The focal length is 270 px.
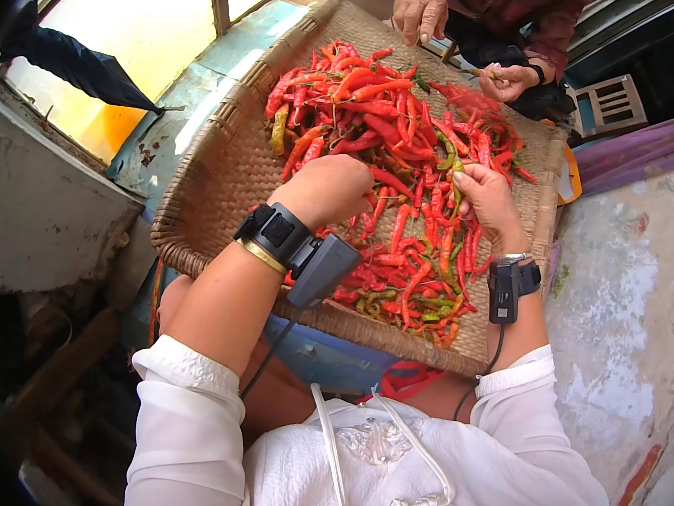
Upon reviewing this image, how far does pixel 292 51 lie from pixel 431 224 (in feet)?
1.201

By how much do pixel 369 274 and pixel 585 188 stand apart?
82.5cm

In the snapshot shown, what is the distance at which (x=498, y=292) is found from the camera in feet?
0.809

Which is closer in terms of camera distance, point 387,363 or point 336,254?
point 336,254

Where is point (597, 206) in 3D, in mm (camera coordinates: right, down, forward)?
(842, -143, 576)

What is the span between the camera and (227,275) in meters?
0.207

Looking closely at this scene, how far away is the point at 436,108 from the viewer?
1.525 ft

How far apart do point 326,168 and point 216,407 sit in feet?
0.768

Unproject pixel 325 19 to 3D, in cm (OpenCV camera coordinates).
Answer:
(-3.7, -43.7, 37.7)

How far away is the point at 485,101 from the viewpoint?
1.467 feet

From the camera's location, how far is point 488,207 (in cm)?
28.2

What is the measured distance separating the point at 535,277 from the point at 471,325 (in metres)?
0.198

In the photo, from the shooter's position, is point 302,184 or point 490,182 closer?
point 302,184

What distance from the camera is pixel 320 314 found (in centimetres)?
29.0

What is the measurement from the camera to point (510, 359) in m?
0.266

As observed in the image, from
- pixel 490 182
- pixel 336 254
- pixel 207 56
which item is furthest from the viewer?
pixel 207 56

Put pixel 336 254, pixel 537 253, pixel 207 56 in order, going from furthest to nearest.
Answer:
pixel 207 56
pixel 537 253
pixel 336 254

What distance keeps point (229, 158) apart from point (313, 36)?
0.914 feet

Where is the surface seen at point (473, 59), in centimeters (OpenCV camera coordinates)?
(37.1, -54.7, 55.5)

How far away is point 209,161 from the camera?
0.281 m

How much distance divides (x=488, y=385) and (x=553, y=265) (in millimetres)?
638

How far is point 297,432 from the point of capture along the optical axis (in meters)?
0.243
